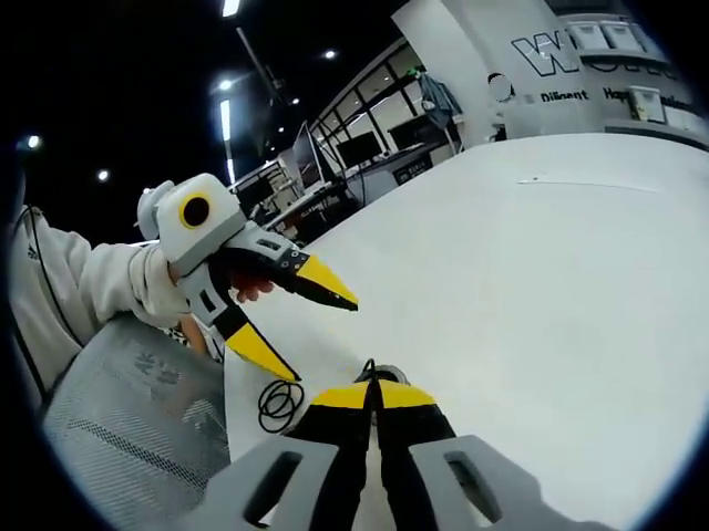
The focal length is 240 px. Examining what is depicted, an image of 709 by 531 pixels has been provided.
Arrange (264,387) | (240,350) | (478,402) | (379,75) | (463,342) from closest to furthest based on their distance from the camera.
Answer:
1. (478,402)
2. (240,350)
3. (463,342)
4. (264,387)
5. (379,75)

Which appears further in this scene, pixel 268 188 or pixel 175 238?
pixel 268 188

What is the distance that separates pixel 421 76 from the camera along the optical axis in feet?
5.698

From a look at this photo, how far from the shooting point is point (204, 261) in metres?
0.163

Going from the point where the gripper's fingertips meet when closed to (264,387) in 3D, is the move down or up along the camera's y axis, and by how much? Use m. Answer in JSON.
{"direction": "down", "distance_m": 0.064}

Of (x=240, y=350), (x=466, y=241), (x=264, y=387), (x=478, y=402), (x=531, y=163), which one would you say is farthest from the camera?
(x=531, y=163)

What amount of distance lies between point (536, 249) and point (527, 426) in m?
0.176

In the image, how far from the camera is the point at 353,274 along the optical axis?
343 mm

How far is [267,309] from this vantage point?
0.394 meters

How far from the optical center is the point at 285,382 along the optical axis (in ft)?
0.682

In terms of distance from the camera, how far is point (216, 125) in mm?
2606

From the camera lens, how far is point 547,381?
96mm

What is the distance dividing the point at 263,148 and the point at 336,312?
3.169 ft

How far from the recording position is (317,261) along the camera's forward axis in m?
0.165

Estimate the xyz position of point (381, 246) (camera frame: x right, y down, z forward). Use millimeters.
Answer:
(27, -42, 385)

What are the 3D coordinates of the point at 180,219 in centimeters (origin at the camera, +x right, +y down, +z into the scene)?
(-13.5, -3.8, 12.8)

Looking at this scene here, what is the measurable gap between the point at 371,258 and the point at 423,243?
0.281 feet

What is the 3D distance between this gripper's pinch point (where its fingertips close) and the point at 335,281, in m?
0.068

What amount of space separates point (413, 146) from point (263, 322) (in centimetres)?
248.7

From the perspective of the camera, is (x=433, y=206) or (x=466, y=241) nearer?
(x=466, y=241)

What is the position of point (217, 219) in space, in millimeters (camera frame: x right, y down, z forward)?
(-117, -41, 156)

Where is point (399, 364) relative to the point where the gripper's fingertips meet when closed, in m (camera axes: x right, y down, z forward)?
(0.022, 0.010, 0.045)

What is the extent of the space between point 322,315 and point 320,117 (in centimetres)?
541.7

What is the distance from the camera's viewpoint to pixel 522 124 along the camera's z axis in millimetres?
772

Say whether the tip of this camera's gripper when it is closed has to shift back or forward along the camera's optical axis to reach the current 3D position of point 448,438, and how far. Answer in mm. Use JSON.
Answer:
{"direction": "back", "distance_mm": 71}

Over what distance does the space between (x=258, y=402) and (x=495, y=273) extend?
0.268m

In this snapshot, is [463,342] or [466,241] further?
[466,241]
